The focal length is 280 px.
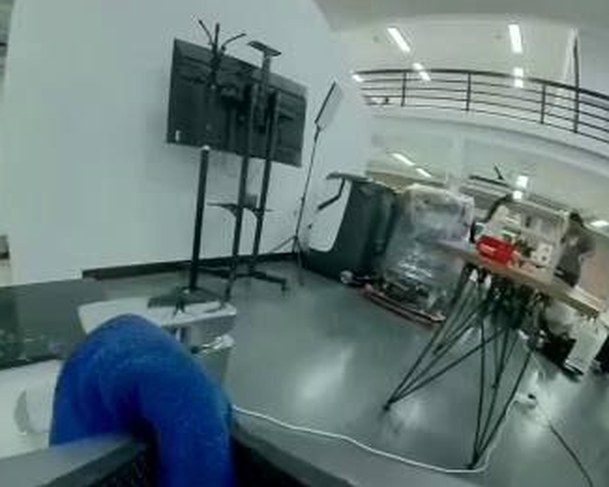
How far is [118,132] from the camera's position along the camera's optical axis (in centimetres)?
145.1

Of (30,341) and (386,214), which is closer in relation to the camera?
(30,341)

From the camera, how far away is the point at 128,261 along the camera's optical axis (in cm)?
171.1

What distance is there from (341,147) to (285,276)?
171.6 cm

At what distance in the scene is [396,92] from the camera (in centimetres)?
576.2

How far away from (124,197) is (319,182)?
6.731ft

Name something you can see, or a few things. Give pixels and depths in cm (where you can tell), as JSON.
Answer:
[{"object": "cloth", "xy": [152, 420], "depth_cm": 7.3}, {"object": "faucet", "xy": [214, 339]}]

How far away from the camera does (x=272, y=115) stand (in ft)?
6.547

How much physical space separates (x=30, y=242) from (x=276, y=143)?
1.831 meters

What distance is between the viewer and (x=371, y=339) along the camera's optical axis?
6.160 ft

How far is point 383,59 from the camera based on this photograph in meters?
7.040

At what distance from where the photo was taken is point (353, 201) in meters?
2.884

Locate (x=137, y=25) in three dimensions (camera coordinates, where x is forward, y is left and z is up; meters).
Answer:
(1.356, 0.884, 1.412)

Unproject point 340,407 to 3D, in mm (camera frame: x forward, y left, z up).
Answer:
(1149, -191, -692)

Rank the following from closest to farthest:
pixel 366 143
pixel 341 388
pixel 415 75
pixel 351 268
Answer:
1. pixel 341 388
2. pixel 351 268
3. pixel 366 143
4. pixel 415 75

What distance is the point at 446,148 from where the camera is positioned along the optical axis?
18.171 feet

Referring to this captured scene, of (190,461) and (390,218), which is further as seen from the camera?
(390,218)

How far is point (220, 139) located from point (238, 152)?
0.585 ft
